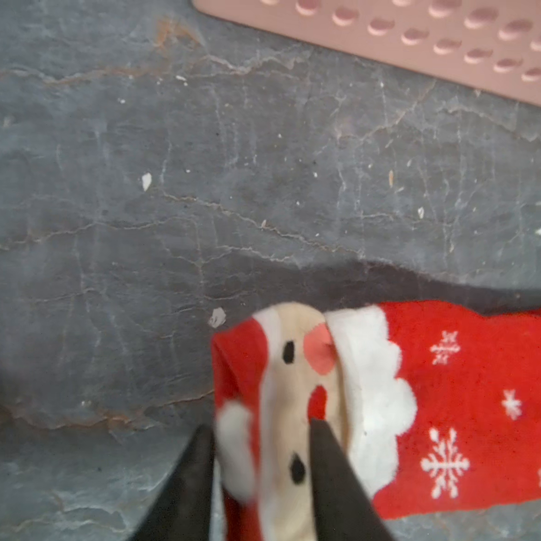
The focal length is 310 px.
* **L/R offset to the Santa sock seen at (x=478, y=411) (cm; use signs: + is right):** +9.5
* **gripper advance to level with the Santa sock seen at (x=478, y=411) (cm):** 3.2
